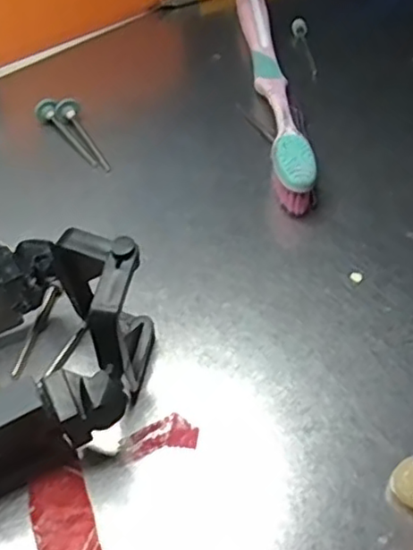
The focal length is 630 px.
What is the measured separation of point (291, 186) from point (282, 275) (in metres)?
0.031

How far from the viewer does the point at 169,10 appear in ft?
1.123

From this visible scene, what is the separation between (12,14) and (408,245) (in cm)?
20.5

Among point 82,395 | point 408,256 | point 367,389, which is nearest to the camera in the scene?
point 82,395

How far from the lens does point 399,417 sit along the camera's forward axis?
17.5 cm

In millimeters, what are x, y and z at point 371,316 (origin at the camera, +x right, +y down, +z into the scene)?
(52, 13, 196)

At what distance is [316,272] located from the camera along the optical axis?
209mm

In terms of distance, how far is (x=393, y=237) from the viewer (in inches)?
8.61

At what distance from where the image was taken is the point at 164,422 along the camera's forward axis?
174 mm

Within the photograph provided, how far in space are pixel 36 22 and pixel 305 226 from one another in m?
0.172

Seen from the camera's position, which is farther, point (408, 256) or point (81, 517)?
point (408, 256)

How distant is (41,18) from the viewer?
29.9cm

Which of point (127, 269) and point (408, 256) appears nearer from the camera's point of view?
point (127, 269)

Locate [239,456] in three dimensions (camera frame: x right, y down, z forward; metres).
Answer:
(0.009, 0.047, 0.168)

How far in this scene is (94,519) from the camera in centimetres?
15.8

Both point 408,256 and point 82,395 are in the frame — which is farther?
point 408,256

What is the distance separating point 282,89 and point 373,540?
17.6 centimetres

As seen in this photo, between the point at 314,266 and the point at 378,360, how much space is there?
0.040m

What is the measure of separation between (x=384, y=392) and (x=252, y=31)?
19.3 centimetres

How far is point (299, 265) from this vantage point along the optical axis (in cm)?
21.1

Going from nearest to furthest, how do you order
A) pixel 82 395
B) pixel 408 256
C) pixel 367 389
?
pixel 82 395 < pixel 367 389 < pixel 408 256

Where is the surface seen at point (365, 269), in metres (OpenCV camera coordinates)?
(0.053, -0.002, 0.208)

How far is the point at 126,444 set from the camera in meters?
0.170
